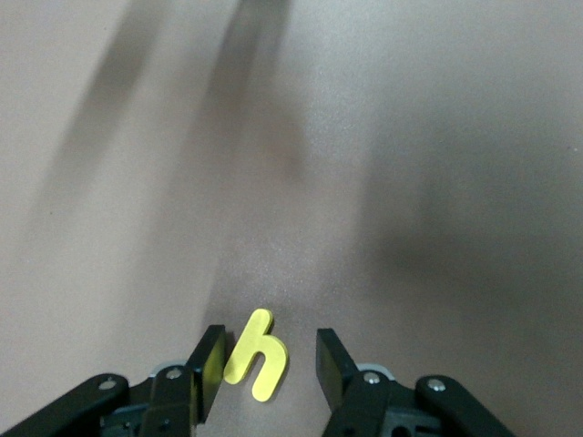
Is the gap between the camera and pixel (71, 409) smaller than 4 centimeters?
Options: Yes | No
No
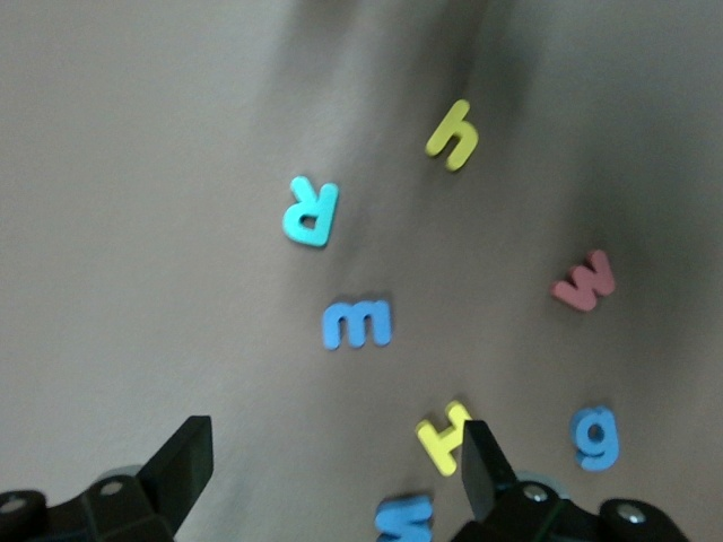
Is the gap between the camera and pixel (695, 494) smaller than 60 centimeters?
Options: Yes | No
Yes
